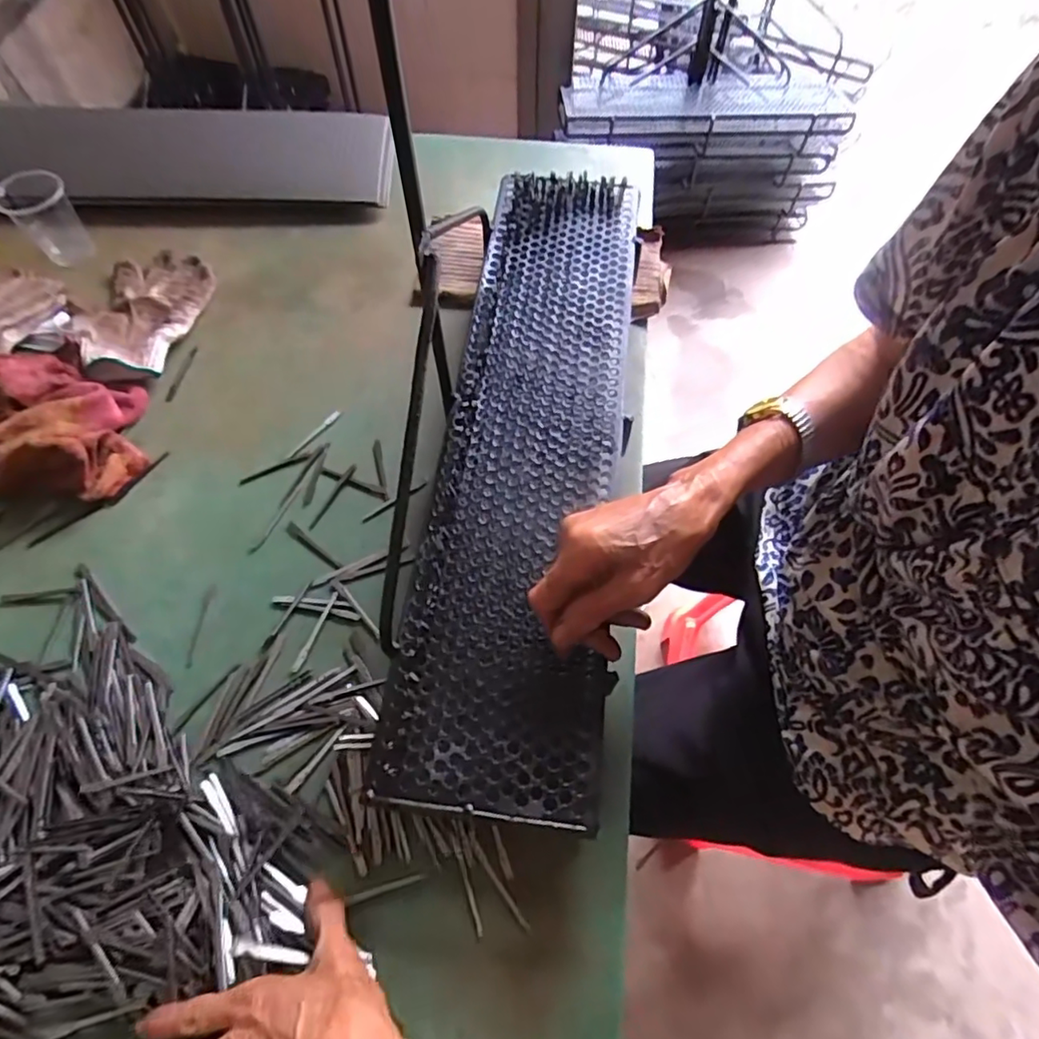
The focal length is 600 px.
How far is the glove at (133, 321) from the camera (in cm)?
63.0
